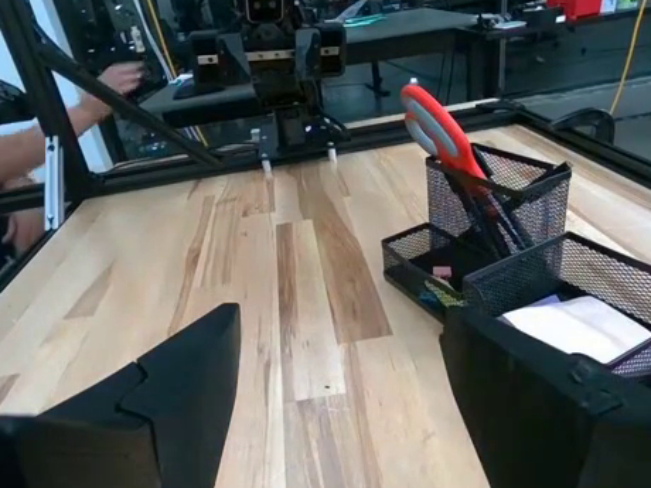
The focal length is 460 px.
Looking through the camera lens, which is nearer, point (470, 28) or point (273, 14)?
point (273, 14)

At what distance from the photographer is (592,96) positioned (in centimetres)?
336.3

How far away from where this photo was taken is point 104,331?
0.406m

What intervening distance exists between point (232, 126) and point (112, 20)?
242.9cm

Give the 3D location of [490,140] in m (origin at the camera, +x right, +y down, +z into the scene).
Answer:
(0.253, -0.160, 0.718)

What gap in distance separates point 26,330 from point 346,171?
453 mm

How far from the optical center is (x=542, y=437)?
7.0 centimetres

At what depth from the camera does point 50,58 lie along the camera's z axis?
633 millimetres

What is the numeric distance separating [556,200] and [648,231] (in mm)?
163

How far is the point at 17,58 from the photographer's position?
0.623 meters

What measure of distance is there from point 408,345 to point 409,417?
70 millimetres

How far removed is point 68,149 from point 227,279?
1.404 ft

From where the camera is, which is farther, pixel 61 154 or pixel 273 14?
pixel 61 154

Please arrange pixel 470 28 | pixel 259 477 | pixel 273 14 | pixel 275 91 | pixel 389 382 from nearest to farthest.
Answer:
pixel 259 477, pixel 389 382, pixel 273 14, pixel 275 91, pixel 470 28

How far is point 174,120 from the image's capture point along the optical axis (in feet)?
3.359

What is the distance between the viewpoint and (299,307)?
406 mm

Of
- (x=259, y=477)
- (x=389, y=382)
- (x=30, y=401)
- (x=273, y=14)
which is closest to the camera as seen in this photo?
(x=259, y=477)

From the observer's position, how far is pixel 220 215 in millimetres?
604

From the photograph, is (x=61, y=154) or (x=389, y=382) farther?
(x=61, y=154)

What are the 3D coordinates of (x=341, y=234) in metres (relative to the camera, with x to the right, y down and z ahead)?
(0.018, -0.011, 0.517)

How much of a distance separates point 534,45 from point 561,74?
31.4 cm

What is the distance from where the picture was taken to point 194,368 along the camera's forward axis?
0.072 metres

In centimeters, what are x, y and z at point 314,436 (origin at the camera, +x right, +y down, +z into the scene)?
(-0.7, 11.8, 28.0)
